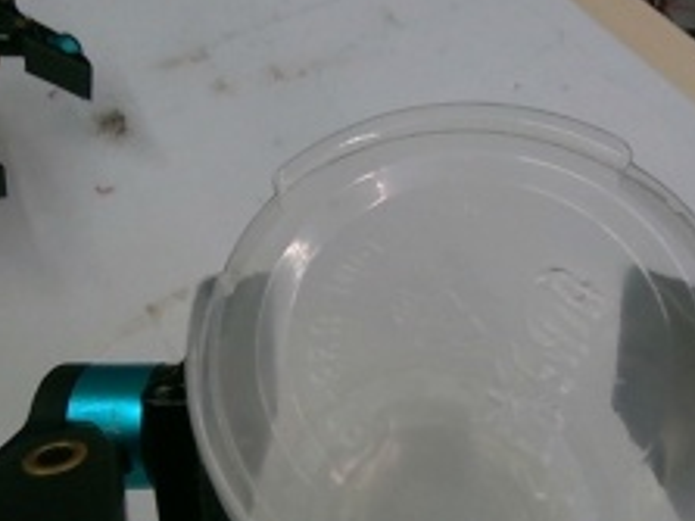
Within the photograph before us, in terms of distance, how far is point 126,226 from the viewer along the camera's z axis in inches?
15.43

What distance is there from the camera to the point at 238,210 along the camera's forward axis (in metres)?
0.396

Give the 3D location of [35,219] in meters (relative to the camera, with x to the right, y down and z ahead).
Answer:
(-0.178, -0.023, 0.397)

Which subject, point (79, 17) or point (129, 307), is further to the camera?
point (79, 17)

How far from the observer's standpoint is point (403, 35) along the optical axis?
0.485 m

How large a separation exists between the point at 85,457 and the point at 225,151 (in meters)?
0.369

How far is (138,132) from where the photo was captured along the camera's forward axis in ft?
1.429

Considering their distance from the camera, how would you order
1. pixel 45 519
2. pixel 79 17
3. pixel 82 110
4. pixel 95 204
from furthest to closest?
pixel 79 17 > pixel 82 110 > pixel 95 204 > pixel 45 519

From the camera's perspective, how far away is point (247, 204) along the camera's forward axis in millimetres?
399

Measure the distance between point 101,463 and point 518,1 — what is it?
0.508 meters

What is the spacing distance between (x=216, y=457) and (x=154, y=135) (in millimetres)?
385

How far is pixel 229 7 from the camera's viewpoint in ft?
1.664

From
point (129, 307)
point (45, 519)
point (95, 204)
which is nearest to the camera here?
point (45, 519)

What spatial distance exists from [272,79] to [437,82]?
0.361ft

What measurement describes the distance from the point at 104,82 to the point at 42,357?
0.670ft

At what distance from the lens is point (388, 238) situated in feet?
0.306

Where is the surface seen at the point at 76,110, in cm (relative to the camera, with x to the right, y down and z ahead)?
(-17.4, -9.6, 44.8)

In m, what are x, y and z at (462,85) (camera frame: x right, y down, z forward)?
(0.077, -0.116, 0.453)

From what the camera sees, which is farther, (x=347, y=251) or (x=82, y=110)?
(x=82, y=110)

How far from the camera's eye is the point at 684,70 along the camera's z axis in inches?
18.91

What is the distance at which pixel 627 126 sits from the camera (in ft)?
1.400

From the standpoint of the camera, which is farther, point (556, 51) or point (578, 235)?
point (556, 51)

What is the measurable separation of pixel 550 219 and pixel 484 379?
0.024 meters
